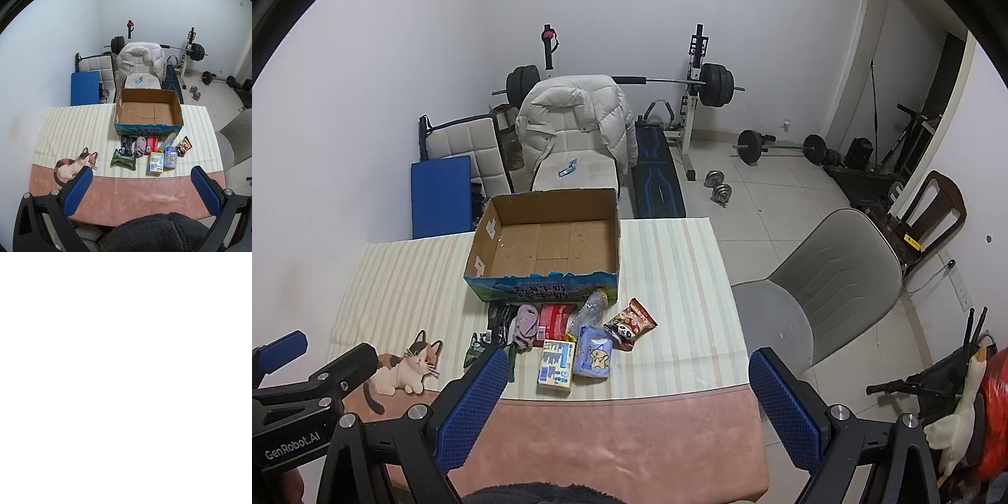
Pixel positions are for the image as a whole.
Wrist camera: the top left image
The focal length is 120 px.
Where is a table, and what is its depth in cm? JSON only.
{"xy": [72, 124], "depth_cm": 68.2}
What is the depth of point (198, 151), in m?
0.612
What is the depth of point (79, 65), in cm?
99.3
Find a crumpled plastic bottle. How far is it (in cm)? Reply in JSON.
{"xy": [168, 140], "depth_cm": 59.3}
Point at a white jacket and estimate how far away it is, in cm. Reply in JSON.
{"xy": [159, 60], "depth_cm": 126.4}
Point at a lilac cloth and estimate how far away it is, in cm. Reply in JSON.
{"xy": [140, 148], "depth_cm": 57.1}
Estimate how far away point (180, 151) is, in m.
0.584
